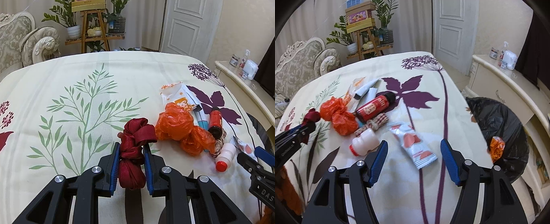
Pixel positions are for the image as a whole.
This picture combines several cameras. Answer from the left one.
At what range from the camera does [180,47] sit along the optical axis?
1611 millimetres

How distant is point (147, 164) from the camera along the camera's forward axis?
3.38 inches

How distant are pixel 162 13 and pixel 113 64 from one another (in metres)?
1.94

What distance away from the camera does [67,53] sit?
1073 millimetres

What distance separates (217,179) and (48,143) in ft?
0.77

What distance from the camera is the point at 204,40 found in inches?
47.11

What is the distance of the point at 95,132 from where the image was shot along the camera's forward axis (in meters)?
0.16

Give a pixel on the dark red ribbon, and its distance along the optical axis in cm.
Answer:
(136,139), 10.7 cm

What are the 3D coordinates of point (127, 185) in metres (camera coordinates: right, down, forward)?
(-0.008, 0.061, 0.091)

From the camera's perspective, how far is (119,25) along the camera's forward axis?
0.93 metres

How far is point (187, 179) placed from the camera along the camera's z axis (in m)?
0.07

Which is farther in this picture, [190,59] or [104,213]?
[190,59]

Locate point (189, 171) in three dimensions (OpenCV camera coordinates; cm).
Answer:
(6.5, 7.2, 13.1)

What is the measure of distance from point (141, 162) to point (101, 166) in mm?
37

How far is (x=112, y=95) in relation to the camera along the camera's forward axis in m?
0.21

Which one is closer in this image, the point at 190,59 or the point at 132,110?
the point at 132,110

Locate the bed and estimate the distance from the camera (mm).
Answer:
[61,77], 239 mm

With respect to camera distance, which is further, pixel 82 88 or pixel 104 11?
pixel 104 11

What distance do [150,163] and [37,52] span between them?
0.94 meters
